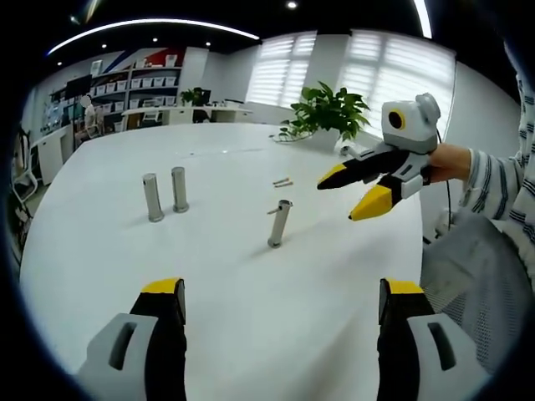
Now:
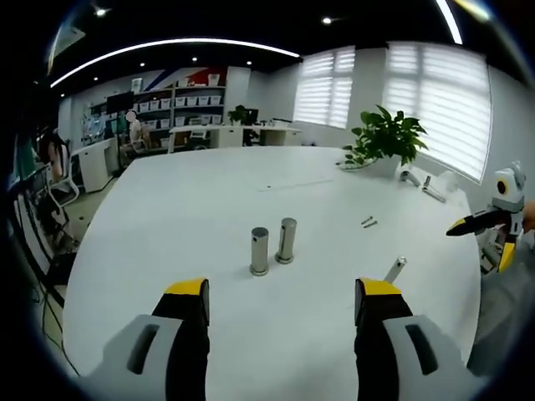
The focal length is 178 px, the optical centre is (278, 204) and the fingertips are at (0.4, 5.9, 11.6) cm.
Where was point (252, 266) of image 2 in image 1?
[150, 215]
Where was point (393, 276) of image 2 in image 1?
[282, 222]
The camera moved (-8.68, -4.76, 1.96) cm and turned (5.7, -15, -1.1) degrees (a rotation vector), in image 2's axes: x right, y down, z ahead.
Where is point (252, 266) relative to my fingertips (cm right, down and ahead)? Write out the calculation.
Same point in image 1: (150, 215)
Lens distortion: too large to triangulate
Depth ≈ 21.8 cm
Right of the camera ≈ -3.5 cm
Down from the camera ≈ 8.1 cm
From the fingertips = (right, down, depth) - fingertips = (-3.5, 8.1, 21.8) - (0.4, 5.9, 11.6) = (-3.9, 2.2, 10.2) cm
Between the fingers? no
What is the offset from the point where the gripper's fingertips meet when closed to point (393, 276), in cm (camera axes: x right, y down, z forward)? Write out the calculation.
Same point in image 1: (282, 222)
Lens distortion: too large to triangulate
Depth ≈ 17.3 cm
Right of the camera ≈ 14.2 cm
Down from the camera ≈ 9.0 cm
From the fingertips = (right, down, depth) - fingertips = (14.2, 9.0, 17.3) - (0.4, 5.9, 11.6) = (13.8, 3.1, 5.7) cm
Between the fingers? no
